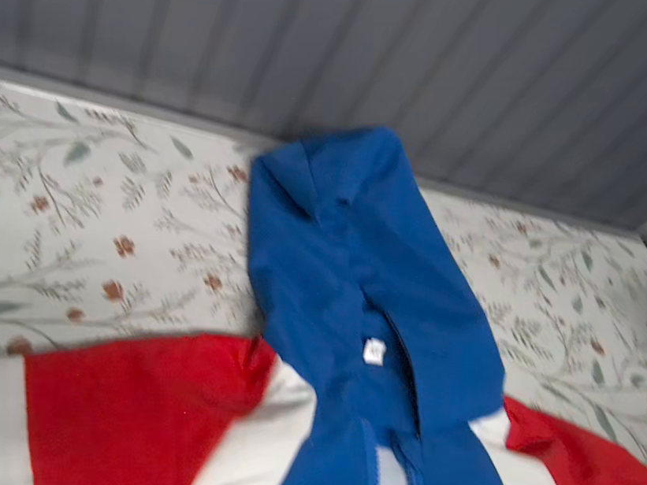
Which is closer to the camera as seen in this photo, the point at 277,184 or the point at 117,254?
the point at 117,254

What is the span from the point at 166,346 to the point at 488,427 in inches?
9.81

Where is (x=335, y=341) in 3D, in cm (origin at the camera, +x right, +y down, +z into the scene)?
(0.5, 6.9, 41.0)

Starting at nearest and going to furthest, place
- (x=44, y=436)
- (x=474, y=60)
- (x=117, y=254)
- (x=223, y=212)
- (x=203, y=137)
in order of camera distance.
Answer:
(x=44, y=436)
(x=117, y=254)
(x=223, y=212)
(x=203, y=137)
(x=474, y=60)

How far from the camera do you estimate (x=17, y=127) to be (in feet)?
1.31

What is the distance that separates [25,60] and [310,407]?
1.290 ft

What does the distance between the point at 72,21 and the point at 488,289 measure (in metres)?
0.48

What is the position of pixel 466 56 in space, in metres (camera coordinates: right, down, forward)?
(0.138, -0.179, 0.573)

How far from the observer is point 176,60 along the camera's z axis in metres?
0.50

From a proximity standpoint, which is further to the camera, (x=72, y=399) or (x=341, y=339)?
(x=341, y=339)

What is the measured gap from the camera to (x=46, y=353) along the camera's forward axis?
30.8 centimetres

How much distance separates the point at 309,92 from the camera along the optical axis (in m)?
0.56

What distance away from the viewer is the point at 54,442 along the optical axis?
0.28 m

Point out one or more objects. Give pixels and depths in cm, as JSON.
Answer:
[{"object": "jacket", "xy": [349, 282], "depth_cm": 44.3}]

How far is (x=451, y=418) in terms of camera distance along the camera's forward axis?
42.2cm

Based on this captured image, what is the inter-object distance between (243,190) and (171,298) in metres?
0.14

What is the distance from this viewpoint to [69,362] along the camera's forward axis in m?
0.31

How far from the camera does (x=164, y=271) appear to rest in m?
0.40
